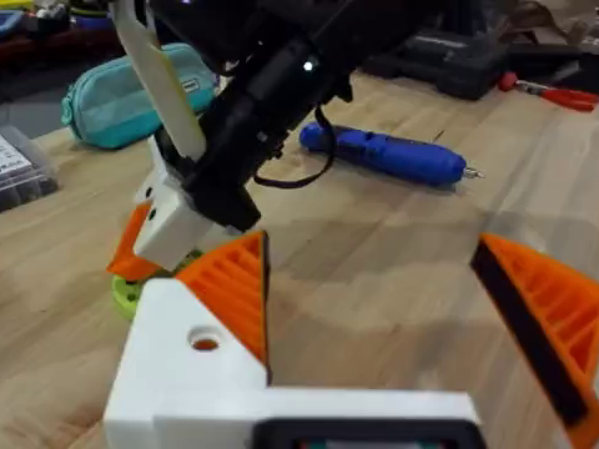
Give me the range from the camera to the surface at (x=233, y=394). 4.8 inches
What depth would a depth sensor at the camera report for the surface at (x=109, y=386)? 12.3 inches
The surface at (x=295, y=287) to the surface at (x=109, y=386), how far? 6.8 inches
How far does the camera sit from the surface at (x=295, y=287)? 16.1 inches
Which one is more in the foreground, the surface at (x=177, y=306) or the surface at (x=46, y=304)? the surface at (x=177, y=306)
Give me the range from the camera to the surface at (x=204, y=327). 6.0 inches
From the camera's point of view, is the surface at (x=200, y=99) more than 42 inches away? nope
